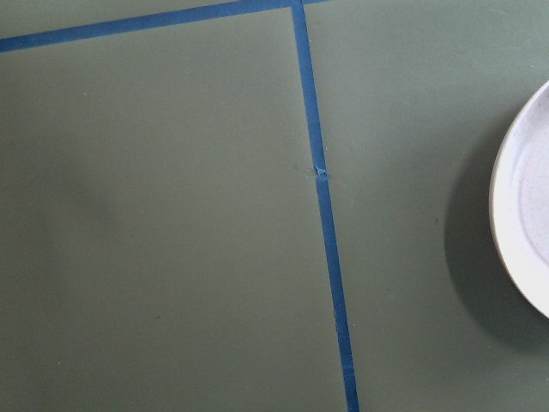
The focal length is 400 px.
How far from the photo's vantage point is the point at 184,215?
12.70 inches

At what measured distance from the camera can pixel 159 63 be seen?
309mm

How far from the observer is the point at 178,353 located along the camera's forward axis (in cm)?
33.5

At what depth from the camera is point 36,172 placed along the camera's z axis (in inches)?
12.46

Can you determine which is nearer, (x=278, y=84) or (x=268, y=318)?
(x=278, y=84)

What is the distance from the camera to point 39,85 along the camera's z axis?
0.309m

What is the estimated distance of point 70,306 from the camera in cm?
32.9

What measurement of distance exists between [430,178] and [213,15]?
21.3 centimetres

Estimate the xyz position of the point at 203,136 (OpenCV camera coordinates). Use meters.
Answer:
(-0.056, -0.057, 0.316)

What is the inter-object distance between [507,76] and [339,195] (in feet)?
0.532

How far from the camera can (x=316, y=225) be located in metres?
0.325

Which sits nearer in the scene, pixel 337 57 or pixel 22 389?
pixel 337 57

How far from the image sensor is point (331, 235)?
326 mm

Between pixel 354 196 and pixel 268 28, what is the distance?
147 millimetres

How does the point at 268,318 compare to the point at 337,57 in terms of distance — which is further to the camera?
the point at 268,318

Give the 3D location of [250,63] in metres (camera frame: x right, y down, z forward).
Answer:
(-0.019, -0.112, 0.311)

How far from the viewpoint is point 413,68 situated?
313 millimetres

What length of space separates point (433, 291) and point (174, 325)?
21.8 cm

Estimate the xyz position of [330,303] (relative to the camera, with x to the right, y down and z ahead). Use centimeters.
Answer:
(4.6, 7.9, 33.2)

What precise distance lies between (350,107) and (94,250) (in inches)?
9.27

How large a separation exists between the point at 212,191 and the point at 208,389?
16.8 centimetres
